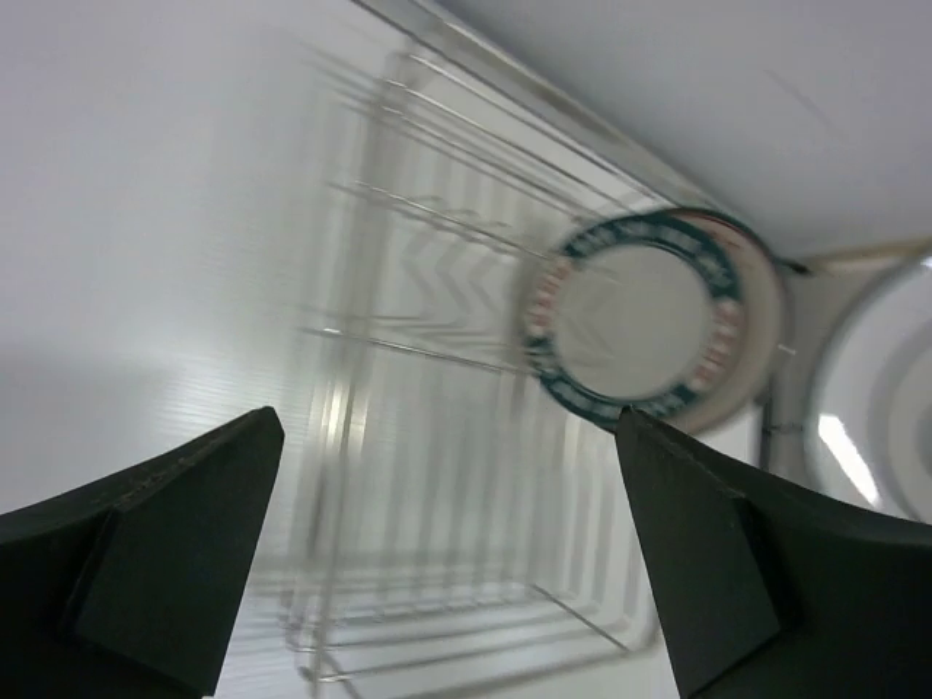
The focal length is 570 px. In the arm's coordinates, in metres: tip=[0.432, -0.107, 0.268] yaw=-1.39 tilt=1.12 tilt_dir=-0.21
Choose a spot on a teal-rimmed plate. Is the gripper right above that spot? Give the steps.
Teal-rimmed plate: at (642, 328)
Where the gripper would land: (202, 419)
Gap right in the picture ~ 0.309 m
Gap up in the picture ~ 0.072 m
Picture right, in the arm's axes = (cos(yaw), sin(yaw)) = (cos(-1.39), sin(-1.39)) = (0.180, -0.984)
Picture up, in the arm's axes = (-sin(yaw), cos(yaw)) = (0.984, 0.180)
Move = gap right * picture right + gap up * picture up = 0.309 * (0.180, -0.984) + 0.072 * (0.984, 0.180) = (0.126, -0.291) m
New position = tip + move = (0.432, -0.107) + (0.126, -0.291) = (0.558, -0.398) m
Distance to move = sqrt(0.126**2 + (-0.291)**2) = 0.317 m
Lined up (within 0.02 m)? 0.317 >= 0.02, so no
